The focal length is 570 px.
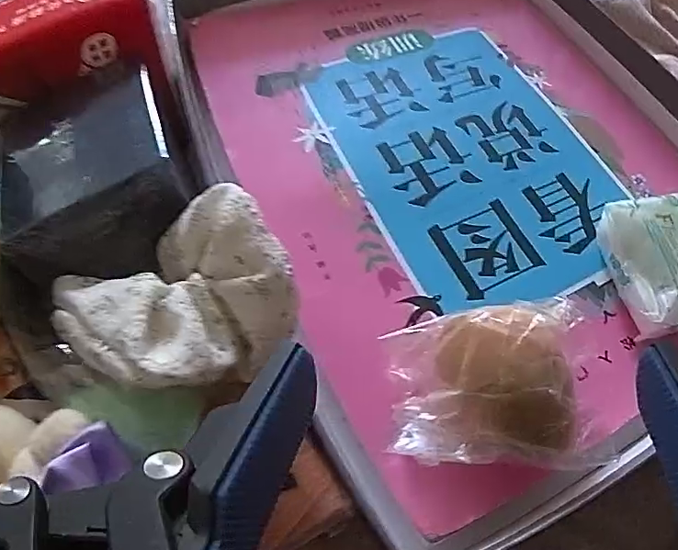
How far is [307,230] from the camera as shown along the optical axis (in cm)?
23.6

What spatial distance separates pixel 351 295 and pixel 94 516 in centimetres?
15.2

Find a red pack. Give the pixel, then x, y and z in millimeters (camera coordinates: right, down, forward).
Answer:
(8, 39), at (-153, -93, 203)

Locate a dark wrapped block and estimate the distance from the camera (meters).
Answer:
(87,175), 0.187 meters

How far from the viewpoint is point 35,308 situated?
21.2 centimetres

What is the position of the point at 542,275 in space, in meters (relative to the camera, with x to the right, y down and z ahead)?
(0.083, 0.001, 0.221)

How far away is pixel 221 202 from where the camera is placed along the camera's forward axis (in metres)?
0.175

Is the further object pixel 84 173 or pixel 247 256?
pixel 84 173

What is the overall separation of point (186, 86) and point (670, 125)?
0.245m

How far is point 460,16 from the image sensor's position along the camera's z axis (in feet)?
1.011

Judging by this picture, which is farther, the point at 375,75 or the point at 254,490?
the point at 375,75

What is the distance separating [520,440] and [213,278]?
0.104 metres

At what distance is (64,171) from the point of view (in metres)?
0.190

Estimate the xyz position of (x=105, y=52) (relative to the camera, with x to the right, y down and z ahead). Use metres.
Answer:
(-0.107, -0.090, 0.219)

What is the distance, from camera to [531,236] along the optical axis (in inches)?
9.06

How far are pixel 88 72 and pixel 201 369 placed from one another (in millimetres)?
150

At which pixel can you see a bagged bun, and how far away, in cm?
(501,391), 15.7 cm

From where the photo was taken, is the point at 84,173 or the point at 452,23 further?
the point at 452,23

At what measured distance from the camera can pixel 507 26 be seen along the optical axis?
11.93 inches

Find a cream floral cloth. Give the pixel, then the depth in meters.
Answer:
[182, 295], 0.161 meters

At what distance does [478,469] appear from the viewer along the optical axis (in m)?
0.178

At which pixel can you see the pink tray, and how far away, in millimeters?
(266, 148), 258 millimeters
